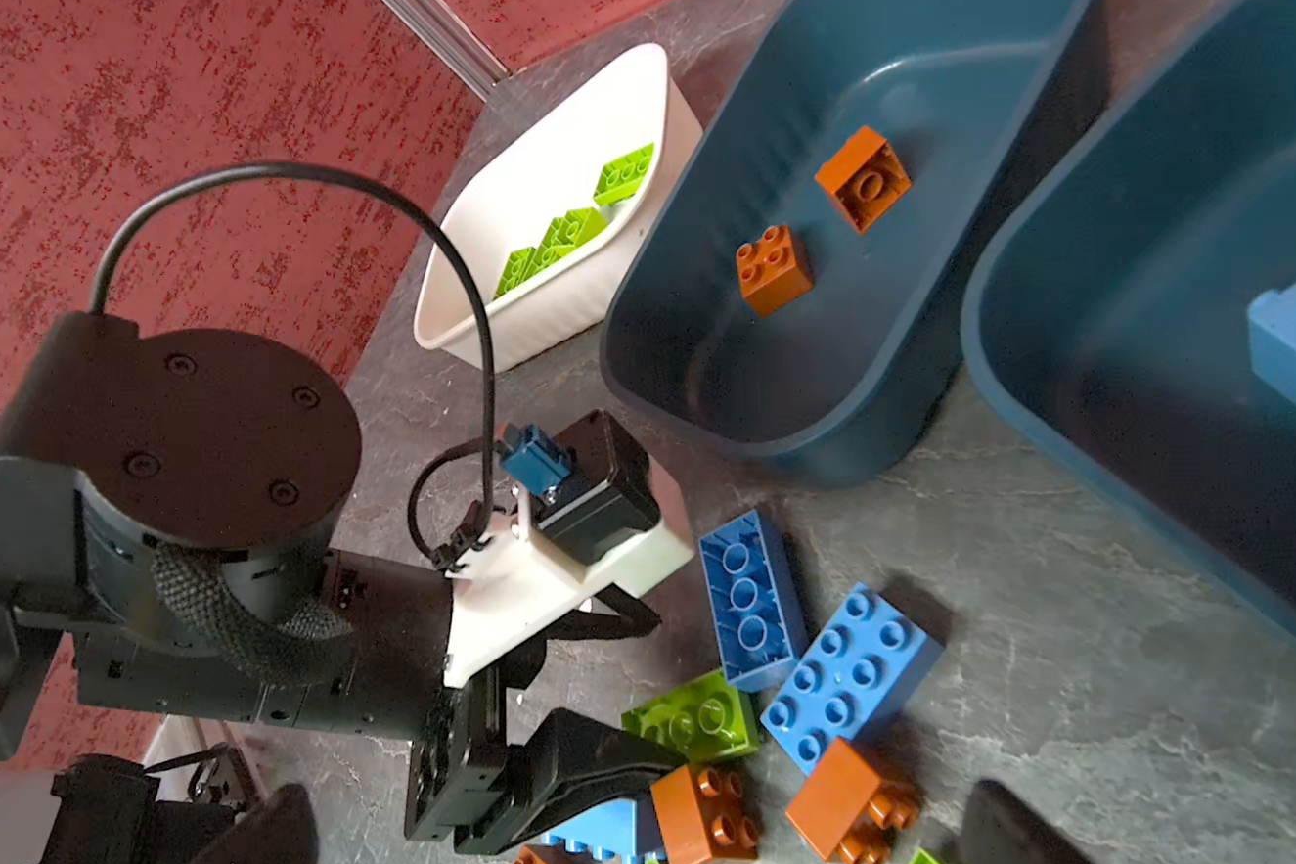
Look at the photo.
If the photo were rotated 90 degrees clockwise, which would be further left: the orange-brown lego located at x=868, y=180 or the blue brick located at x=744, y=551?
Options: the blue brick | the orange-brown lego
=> the blue brick
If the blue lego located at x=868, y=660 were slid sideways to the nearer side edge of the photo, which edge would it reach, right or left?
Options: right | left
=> right
